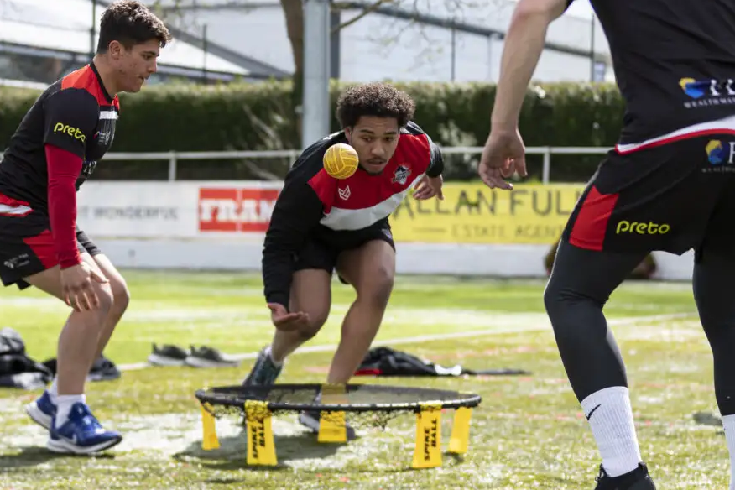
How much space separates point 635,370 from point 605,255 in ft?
26.6

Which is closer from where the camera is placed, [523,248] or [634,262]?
[634,262]

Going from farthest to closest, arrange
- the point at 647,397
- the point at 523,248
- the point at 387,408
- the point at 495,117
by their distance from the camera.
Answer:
the point at 523,248 > the point at 647,397 > the point at 387,408 > the point at 495,117

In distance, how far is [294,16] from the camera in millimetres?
40916

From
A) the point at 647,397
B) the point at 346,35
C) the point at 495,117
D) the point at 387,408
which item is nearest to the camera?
the point at 495,117

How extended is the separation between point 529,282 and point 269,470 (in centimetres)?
2242

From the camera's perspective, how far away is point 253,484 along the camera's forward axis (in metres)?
7.85

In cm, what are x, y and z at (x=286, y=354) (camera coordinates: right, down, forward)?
(-39, 53, 1012)

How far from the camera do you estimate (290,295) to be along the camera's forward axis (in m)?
9.70

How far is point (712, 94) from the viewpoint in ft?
18.9

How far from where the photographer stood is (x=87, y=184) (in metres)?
38.4

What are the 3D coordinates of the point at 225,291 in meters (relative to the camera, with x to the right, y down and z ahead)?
(-1.84, 0.60, 27.30)

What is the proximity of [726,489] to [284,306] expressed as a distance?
7.45 feet

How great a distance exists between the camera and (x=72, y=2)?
7183cm

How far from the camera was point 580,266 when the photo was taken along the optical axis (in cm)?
594

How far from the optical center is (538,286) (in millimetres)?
28992

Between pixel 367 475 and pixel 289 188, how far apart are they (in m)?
1.46

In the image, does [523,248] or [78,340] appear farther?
[523,248]

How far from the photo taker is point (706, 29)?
19.0 ft

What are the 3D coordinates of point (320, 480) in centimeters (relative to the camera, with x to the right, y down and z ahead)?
(-18, 89, 798)

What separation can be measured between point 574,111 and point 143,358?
82.8 feet

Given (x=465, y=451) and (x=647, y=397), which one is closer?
(x=465, y=451)

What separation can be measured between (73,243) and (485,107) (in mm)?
32965
